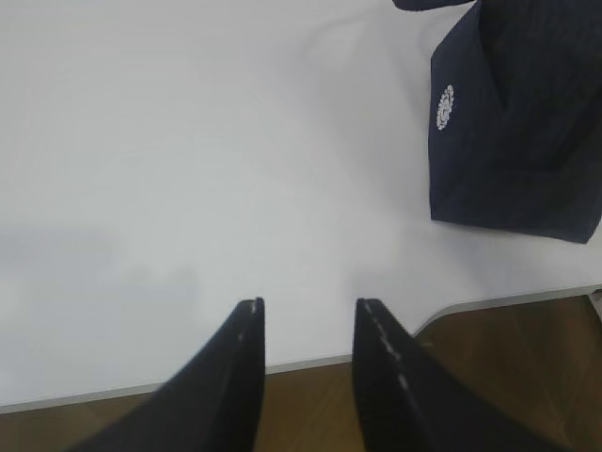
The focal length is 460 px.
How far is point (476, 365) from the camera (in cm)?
101.7
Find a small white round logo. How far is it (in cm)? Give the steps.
Position in the image: (446, 105)
Endpoints: (440, 130), (448, 85)
Size in the image = √((448 − 440)² + (130 − 85)²) = 46 px
Physical size ≈ 3.7 cm
Distance = focal length × physical size ÷ size in the image = 460 × 3.7 ÷ 46 = 37.0 cm
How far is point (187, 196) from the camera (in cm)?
41.8
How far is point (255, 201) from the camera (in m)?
0.413
